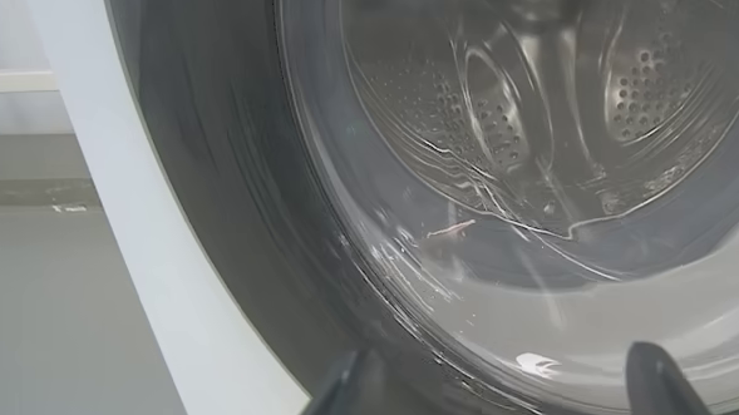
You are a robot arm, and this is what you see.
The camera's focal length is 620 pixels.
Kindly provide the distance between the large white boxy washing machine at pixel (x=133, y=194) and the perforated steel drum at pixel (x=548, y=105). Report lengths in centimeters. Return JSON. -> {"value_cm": 26.4}
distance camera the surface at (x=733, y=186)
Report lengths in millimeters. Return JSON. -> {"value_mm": 369}
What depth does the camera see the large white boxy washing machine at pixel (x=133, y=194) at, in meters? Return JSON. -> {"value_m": 0.421}
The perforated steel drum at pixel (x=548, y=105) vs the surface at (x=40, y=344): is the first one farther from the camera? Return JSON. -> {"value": false}
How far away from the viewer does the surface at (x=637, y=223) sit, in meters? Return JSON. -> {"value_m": 0.402}
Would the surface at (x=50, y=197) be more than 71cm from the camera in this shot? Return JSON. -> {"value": true}
